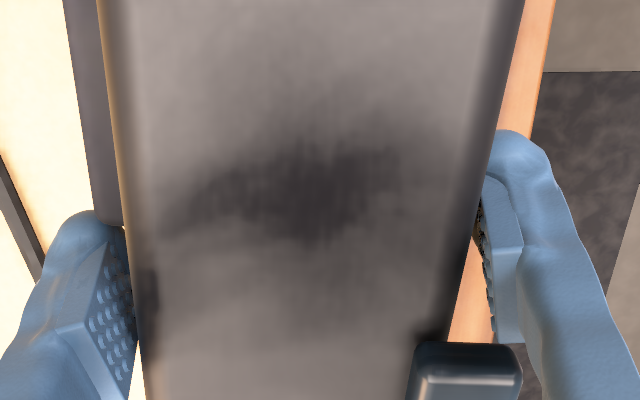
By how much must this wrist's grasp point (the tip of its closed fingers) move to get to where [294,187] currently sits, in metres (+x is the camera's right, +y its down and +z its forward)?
(0.001, -0.008, -0.041)

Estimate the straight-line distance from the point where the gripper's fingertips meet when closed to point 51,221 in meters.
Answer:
0.26

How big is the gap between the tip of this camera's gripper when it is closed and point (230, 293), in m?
0.03

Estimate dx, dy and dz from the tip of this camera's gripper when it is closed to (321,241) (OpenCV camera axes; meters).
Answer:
(0.005, 0.001, -0.035)

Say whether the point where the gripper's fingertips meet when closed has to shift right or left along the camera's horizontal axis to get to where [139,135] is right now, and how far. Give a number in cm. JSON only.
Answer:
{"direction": "left", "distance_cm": 2.3}

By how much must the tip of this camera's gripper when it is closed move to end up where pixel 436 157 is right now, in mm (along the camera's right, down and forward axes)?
(24, -13, -43)

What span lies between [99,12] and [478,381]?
88 millimetres

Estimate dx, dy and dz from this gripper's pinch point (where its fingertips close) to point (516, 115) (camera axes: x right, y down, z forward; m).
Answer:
(0.121, -0.056, 0.202)

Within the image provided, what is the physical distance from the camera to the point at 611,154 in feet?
3.77

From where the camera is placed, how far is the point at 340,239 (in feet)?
0.33

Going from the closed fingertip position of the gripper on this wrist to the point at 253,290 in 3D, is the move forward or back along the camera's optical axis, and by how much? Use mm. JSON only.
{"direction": "back", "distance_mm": 30}

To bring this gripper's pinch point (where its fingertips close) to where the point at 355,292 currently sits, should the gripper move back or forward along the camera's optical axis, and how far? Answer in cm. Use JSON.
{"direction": "back", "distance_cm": 3.0}

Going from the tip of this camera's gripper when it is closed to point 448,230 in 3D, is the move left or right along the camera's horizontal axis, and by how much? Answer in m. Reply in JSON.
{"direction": "right", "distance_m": 0.027}

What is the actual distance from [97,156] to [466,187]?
0.07m

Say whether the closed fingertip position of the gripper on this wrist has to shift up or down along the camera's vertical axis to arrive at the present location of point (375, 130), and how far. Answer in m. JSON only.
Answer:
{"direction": "up", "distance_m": 0.017}

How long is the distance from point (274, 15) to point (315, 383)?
0.241 ft

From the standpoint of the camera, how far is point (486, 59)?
3.36 inches

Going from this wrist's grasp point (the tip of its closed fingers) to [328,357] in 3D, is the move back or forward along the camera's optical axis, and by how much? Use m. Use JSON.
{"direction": "back", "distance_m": 0.022}

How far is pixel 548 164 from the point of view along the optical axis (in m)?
0.12

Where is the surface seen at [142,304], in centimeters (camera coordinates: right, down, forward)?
(-3.4, 2.0, 10.9)
